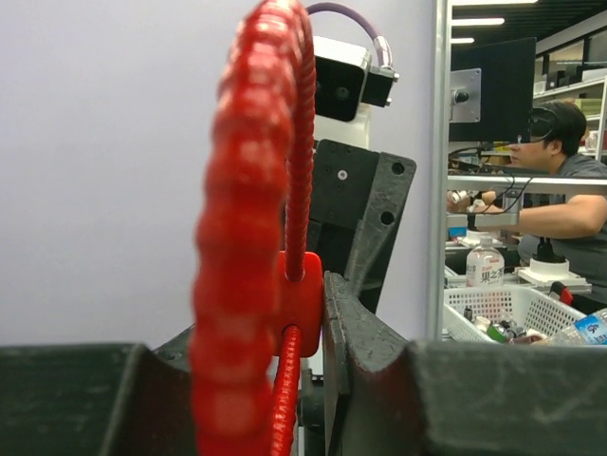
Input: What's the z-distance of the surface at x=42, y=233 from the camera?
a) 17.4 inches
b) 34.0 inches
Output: b) 34.0 inches
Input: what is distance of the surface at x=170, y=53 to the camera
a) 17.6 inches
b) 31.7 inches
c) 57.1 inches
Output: b) 31.7 inches
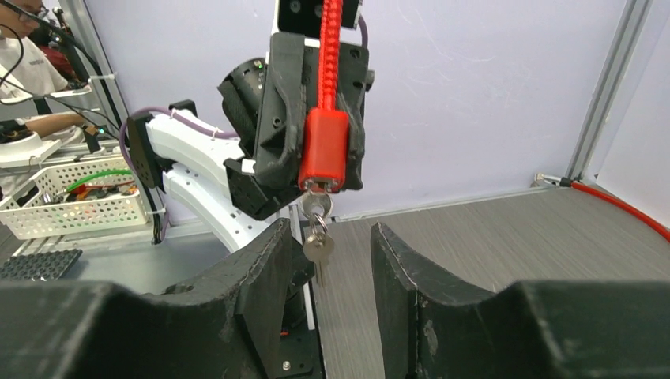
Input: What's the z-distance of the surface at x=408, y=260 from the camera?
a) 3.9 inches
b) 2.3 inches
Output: a) 3.9 inches
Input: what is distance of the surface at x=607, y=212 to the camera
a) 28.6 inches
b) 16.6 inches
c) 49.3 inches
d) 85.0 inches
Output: a) 28.6 inches
